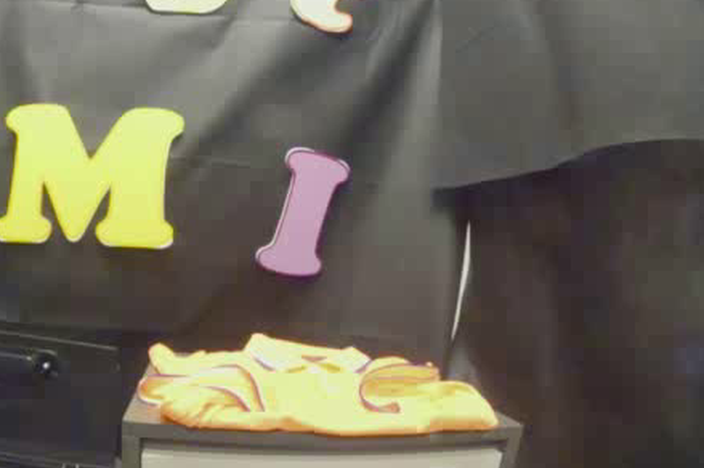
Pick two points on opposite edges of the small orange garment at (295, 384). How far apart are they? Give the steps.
Real size ≈ 34.1 cm
Endpoints: (148, 377), (480, 394)
Size in pixels = √((480 - 148)² + (394 - 377)²) = 332 px
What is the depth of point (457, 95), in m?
1.000
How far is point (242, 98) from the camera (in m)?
0.967
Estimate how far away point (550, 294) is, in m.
0.822
